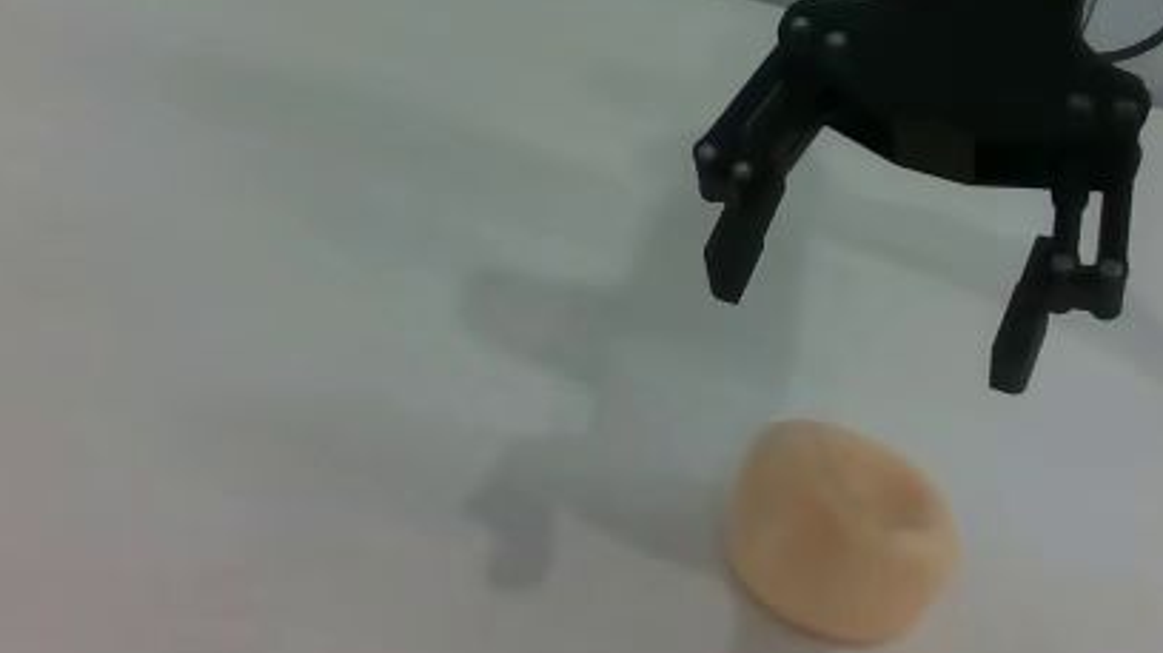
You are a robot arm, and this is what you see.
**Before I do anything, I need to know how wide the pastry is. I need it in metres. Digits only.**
0.062

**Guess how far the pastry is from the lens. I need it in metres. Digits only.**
0.452

